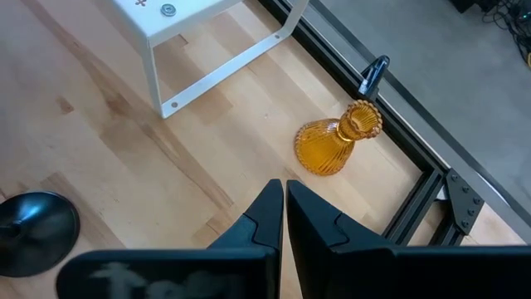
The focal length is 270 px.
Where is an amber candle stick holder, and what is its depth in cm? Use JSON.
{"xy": [327, 137], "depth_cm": 29.4}
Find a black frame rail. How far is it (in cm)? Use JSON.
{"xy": [440, 178], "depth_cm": 34.2}
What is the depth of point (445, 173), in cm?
34.7
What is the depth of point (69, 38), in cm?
29.4
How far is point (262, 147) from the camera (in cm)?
31.4
